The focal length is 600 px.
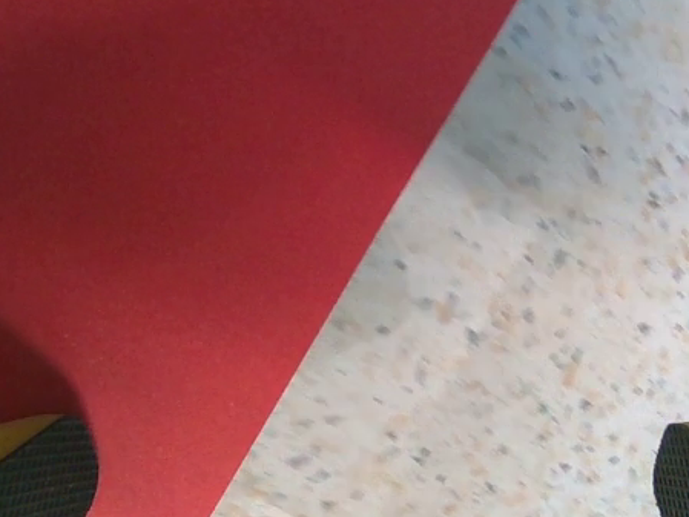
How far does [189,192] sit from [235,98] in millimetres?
16

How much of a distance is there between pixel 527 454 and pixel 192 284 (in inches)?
3.52

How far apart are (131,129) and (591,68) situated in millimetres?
90

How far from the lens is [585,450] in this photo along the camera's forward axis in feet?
0.48

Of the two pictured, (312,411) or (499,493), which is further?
(499,493)

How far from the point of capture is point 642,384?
0.15m

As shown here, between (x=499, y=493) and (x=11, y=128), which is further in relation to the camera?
(x=499, y=493)

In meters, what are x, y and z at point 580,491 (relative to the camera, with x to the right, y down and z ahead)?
(0.059, 0.058, 0.150)

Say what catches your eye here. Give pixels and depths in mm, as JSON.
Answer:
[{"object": "paper", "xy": [148, 137], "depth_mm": 86}]

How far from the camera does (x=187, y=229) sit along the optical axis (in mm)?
92

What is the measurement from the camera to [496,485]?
5.40 inches

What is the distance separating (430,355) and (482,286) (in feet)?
0.06

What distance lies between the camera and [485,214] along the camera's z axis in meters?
0.12

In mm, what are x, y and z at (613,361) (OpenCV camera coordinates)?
(65, 25, 143)

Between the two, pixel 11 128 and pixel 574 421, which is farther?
pixel 574 421

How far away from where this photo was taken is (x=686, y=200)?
14.0cm

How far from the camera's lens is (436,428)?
0.412 ft

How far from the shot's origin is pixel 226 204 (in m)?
0.09
